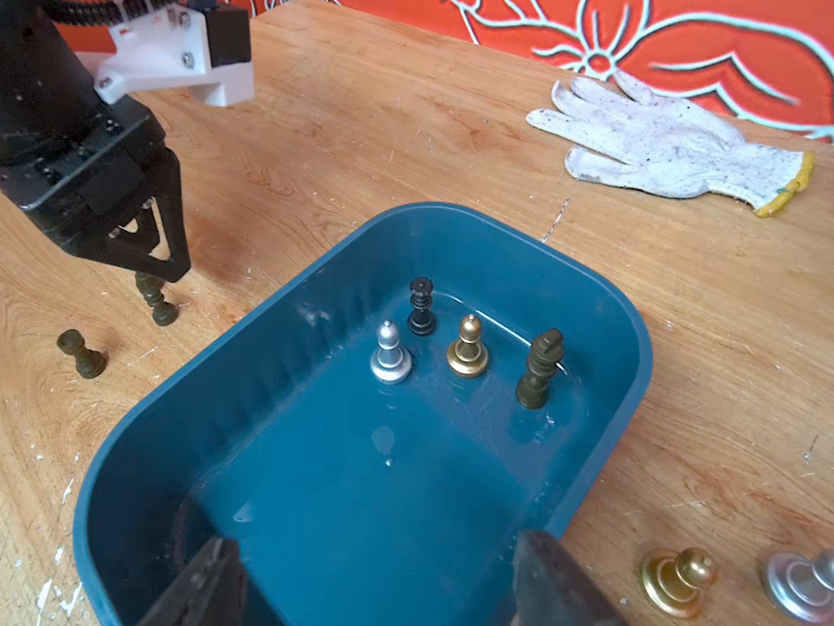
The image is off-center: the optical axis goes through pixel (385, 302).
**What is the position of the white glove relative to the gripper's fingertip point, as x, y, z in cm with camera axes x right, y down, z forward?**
24.9, -15.4, 28.9

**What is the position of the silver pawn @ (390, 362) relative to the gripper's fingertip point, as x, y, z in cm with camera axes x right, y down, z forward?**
0.6, -1.1, 18.7

